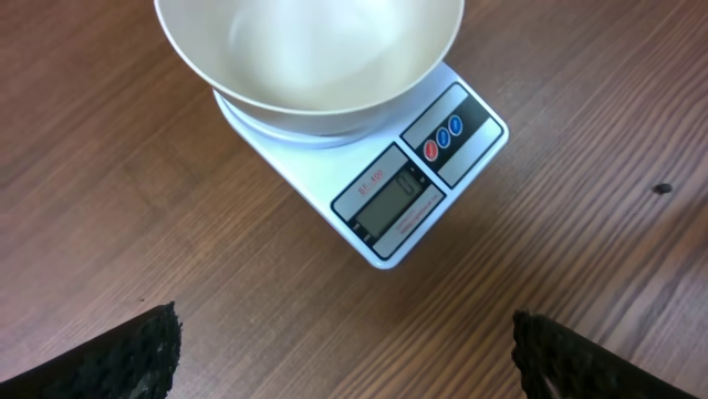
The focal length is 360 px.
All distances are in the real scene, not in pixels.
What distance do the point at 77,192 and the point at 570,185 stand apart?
0.38 metres

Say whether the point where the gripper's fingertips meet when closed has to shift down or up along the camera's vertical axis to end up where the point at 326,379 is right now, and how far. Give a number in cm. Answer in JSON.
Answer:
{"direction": "down", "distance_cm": 8.7}

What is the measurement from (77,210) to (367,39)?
0.24m

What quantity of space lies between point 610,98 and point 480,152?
147 millimetres

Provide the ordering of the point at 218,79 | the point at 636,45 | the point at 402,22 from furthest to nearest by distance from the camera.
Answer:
1. the point at 636,45
2. the point at 402,22
3. the point at 218,79

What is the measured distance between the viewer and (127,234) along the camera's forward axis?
0.832ft

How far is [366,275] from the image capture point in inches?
10.26

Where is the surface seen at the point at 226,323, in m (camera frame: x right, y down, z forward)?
(-0.088, 0.084, 0.245)

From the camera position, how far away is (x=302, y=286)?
0.26 meters

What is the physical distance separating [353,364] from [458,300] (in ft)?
0.29

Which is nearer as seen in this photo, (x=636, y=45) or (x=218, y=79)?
(x=218, y=79)

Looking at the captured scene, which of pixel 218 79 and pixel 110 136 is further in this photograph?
pixel 110 136

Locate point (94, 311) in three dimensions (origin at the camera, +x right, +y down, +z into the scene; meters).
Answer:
(-0.176, 0.075, 0.240)

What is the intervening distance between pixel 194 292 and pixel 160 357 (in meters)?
0.18

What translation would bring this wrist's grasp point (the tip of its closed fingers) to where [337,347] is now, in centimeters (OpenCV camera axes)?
(-1.1, 6.8, 15.3)

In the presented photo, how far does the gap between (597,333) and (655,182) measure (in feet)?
0.46

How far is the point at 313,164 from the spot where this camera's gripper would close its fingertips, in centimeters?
16.8

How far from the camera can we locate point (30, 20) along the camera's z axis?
0.936 feet

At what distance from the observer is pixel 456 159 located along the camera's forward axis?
0.877 feet

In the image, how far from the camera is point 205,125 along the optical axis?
0.908ft

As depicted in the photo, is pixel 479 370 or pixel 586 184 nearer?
pixel 479 370

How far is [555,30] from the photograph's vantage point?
326mm

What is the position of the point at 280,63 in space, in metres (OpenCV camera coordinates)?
(-0.051, -0.095, 0.248)

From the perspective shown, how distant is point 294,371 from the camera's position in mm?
242

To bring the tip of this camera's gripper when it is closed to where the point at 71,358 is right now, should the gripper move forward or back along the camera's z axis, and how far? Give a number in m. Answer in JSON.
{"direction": "back", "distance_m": 0.031}

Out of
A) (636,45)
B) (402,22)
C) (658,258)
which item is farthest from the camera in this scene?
(636,45)

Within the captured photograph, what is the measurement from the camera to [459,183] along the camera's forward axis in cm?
26.5
